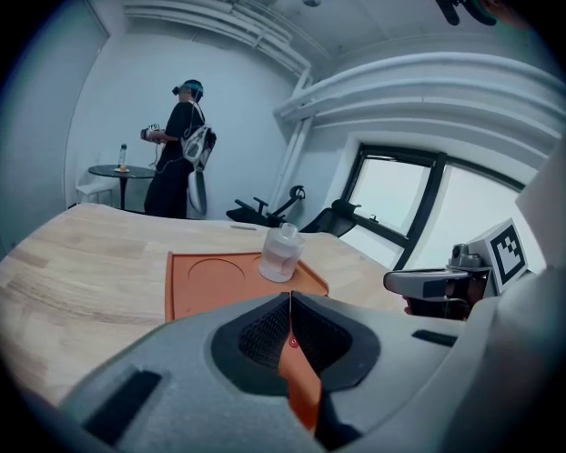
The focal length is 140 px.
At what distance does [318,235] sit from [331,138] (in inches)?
53.10

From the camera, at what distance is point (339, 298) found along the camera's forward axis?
0.327m

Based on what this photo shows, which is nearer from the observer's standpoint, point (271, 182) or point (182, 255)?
point (182, 255)

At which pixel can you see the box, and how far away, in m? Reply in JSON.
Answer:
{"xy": [203, 281], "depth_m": 0.165}

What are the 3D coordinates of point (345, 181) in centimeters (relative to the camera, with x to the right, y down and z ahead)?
(73.2, -53.0, 149.1)

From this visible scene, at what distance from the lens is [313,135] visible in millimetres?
1736

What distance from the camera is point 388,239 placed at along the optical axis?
1.133 meters

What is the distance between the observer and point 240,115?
5.023 ft

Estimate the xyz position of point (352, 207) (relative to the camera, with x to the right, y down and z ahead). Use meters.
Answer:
(0.622, -0.166, 1.146)

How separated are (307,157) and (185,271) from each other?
6.483 ft

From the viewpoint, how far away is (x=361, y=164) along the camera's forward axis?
1.407 metres

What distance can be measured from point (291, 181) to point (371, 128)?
3.904 ft

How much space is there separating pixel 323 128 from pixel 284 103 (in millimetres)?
630

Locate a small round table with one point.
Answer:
[105,171]

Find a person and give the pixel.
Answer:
(184, 146)

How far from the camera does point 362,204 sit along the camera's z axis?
1.422 metres

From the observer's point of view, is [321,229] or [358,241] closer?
[321,229]

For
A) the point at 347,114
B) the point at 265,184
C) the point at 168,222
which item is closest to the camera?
the point at 168,222

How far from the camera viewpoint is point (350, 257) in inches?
25.47

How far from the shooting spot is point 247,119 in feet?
5.228
